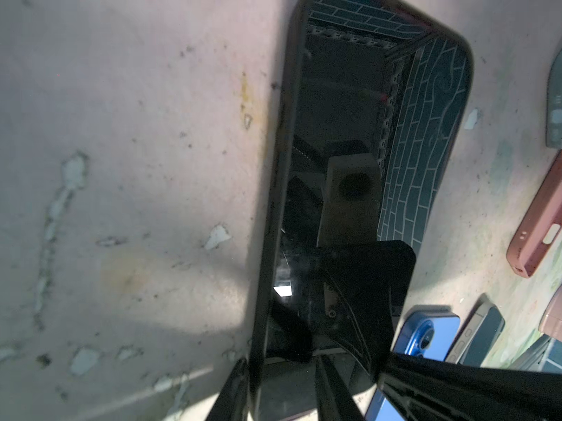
Distance of pixel column 553, row 148 relative to pixel column 437, row 223, in inches? Roughly is fine. Digits only.
=> 6
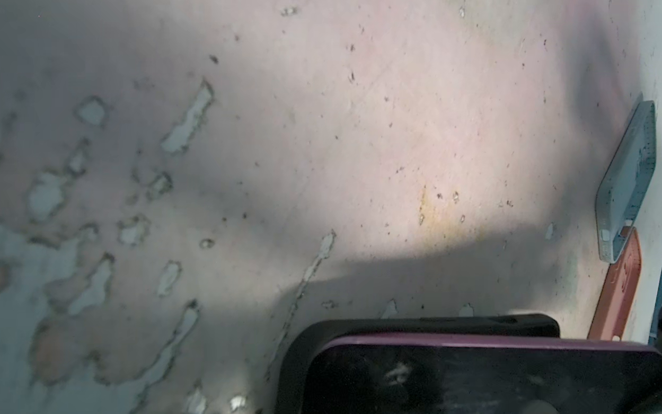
Distance of pixel column 535, row 1 relative to pixel column 650, row 195, in inches? Roughly is fine. Digits only.
=> 15
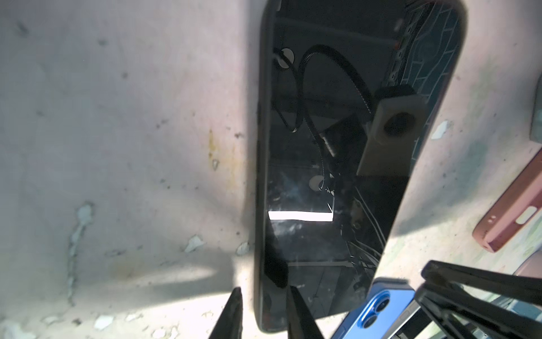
Distance of pixel column 336, row 300 relative to pixel column 455, row 87, in inches? Roughly is fine. Digits only.
=> 5
